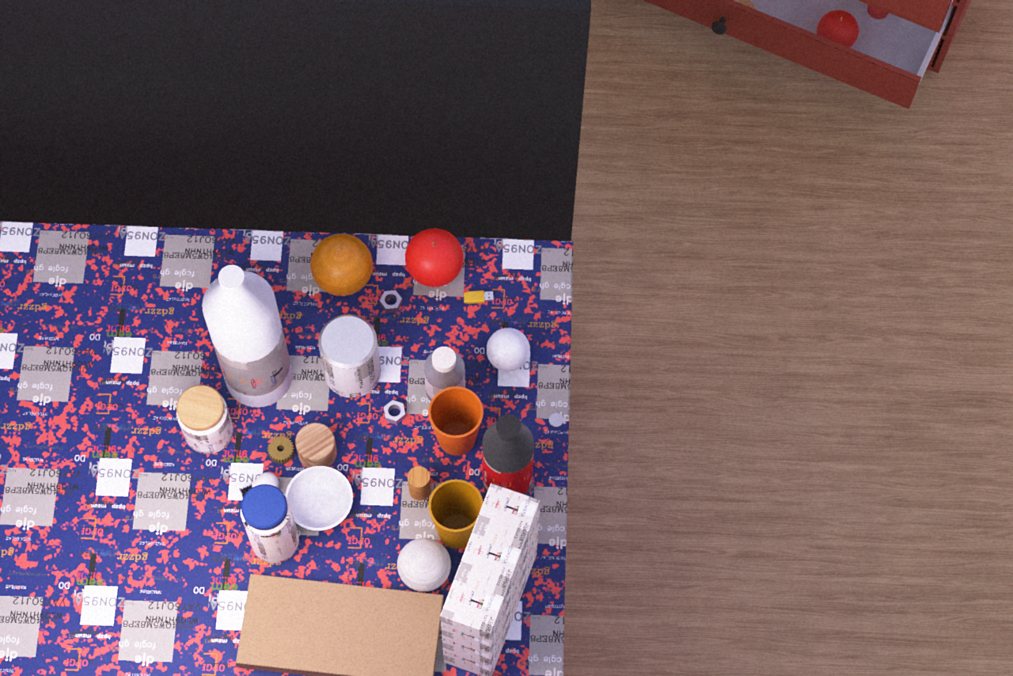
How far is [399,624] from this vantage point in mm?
2502

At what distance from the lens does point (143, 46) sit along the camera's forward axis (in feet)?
9.056

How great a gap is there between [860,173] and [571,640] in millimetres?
1018

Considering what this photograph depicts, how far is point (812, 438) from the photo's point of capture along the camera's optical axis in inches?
137.02

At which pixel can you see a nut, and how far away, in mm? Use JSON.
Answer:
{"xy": [392, 406], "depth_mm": 2632}

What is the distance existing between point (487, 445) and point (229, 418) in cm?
34.9

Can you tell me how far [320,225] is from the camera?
325.5cm

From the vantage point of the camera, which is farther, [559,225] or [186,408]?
[559,225]

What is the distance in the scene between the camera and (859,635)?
3346 millimetres

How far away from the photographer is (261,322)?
7.958 feet

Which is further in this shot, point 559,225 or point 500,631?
point 559,225

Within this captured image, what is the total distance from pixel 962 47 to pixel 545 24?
4.518 feet

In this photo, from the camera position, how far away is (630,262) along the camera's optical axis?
3.608 m

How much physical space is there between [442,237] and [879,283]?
3.920ft

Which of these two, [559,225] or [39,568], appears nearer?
[39,568]

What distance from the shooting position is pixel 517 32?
8.843 feet

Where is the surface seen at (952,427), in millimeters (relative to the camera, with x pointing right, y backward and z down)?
(767, -3491, 153)

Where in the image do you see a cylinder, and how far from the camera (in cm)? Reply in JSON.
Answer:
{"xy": [419, 483], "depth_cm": 254.5}

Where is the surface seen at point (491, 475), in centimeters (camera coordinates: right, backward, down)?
(-1.8, -250.9, 17.0)
